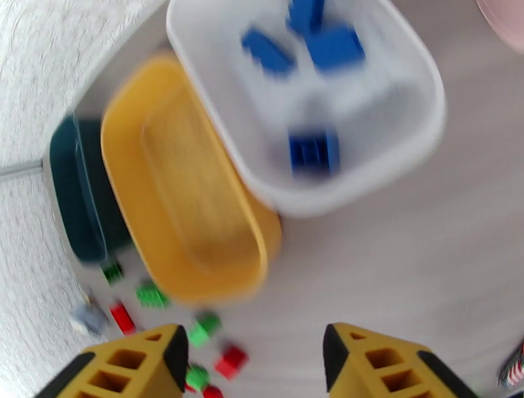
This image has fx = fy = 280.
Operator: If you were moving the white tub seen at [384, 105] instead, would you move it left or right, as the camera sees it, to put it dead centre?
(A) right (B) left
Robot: B
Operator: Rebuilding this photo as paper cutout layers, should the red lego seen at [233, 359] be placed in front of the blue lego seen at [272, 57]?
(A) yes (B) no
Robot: B
